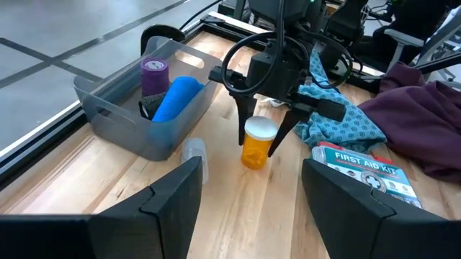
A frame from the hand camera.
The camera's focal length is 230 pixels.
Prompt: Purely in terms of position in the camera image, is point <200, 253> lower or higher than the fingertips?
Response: In the camera image, point <200, 253> appears lower than the fingertips.

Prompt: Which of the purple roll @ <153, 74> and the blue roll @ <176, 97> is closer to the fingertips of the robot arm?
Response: Should be the blue roll.

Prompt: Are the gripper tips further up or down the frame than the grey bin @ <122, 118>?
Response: In the frame, the gripper tips appear further down.

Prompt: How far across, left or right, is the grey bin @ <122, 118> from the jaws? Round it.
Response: 5 inches to the left.

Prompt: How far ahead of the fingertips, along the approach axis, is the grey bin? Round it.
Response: About 6 inches, forward only.

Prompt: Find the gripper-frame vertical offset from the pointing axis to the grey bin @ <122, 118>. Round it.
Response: Shift 1 inch down.

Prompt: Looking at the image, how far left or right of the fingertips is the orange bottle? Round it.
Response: Probably 1 inch to the right.

